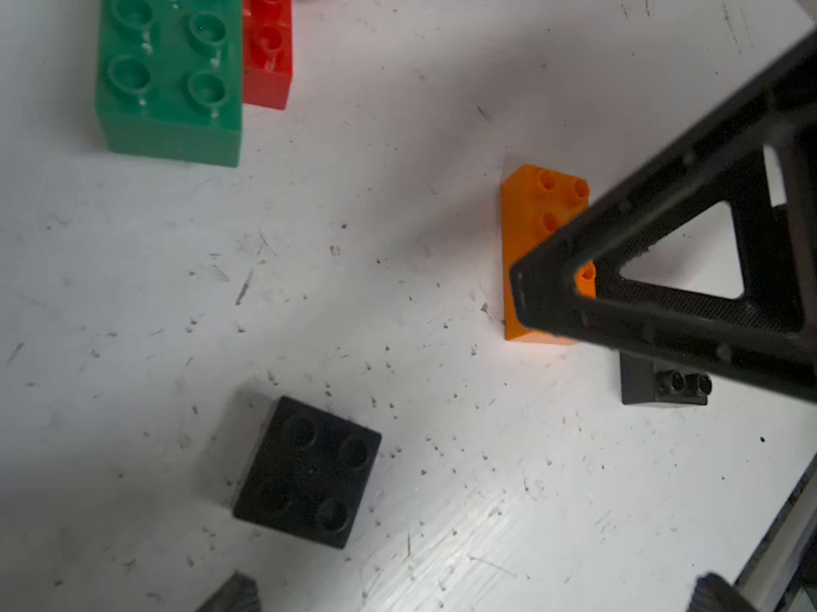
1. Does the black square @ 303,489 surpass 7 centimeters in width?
No.
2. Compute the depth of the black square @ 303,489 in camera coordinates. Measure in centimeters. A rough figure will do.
Roughly 14 centimeters.
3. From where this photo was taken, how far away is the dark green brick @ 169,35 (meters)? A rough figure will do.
Roughly 0.13 meters.
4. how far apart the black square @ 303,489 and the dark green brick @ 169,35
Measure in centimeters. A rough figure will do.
Roughly 12 centimeters.
